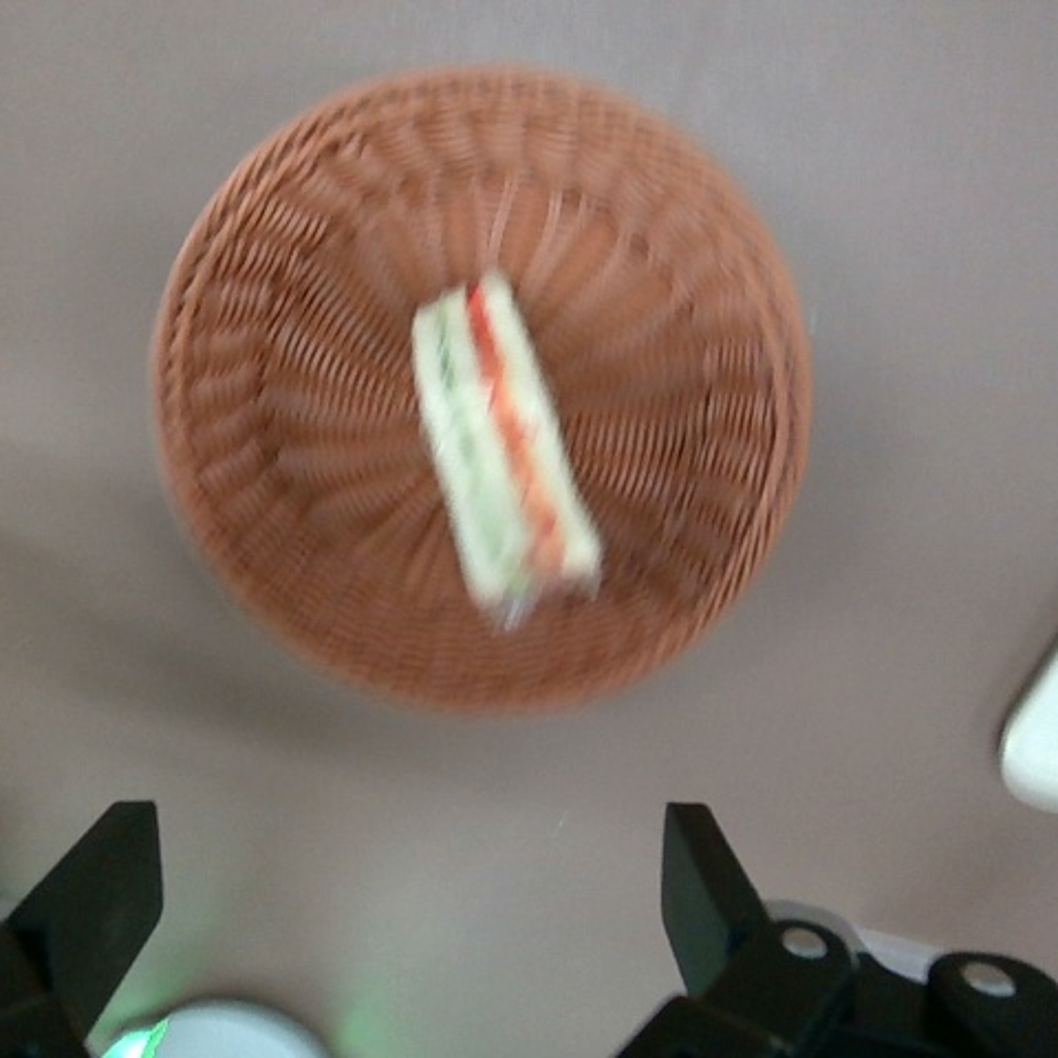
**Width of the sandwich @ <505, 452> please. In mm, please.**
51 mm or so.

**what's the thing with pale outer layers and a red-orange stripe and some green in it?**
it looks like a wrapped sandwich.

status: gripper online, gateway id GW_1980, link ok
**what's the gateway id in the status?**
GW_1980

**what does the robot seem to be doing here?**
picking or placing food

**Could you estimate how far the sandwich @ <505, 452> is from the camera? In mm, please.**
Maybe 341 mm.

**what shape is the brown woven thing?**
it's round.

